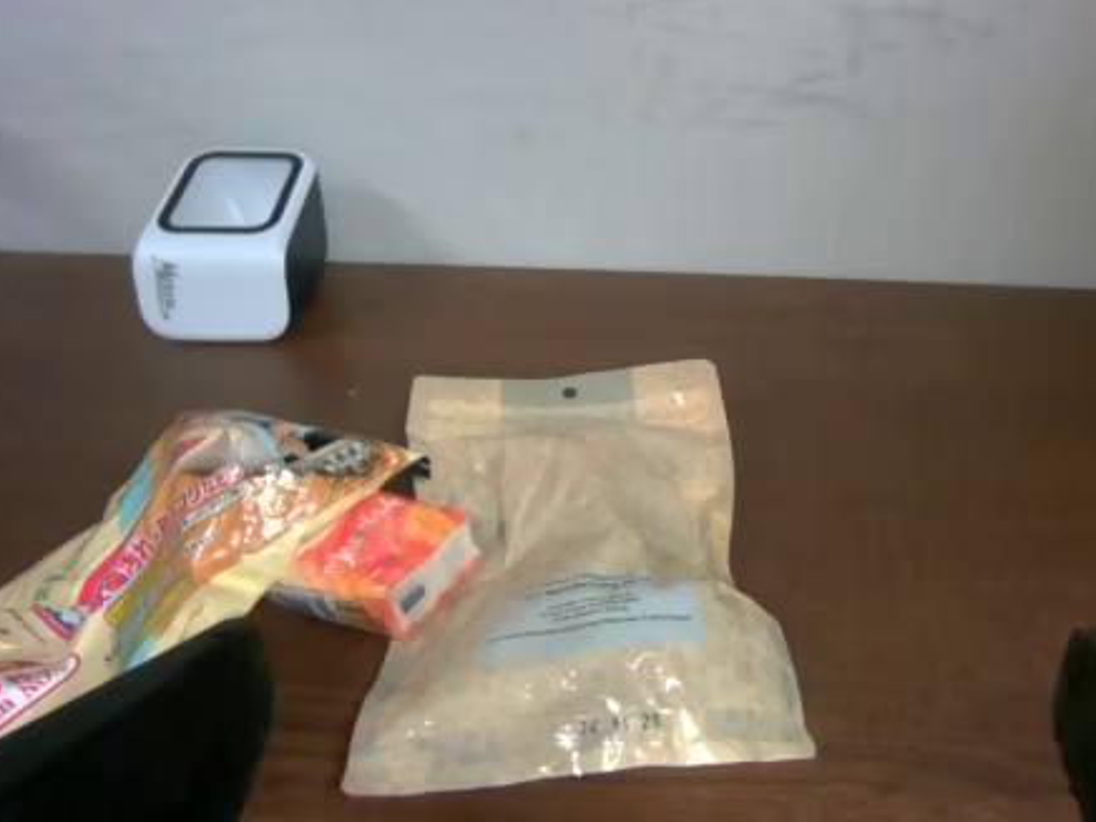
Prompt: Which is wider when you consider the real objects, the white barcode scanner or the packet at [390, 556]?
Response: white barcode scanner

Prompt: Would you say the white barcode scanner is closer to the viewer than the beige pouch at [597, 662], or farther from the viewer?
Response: farther

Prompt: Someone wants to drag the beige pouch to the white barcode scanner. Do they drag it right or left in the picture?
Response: left

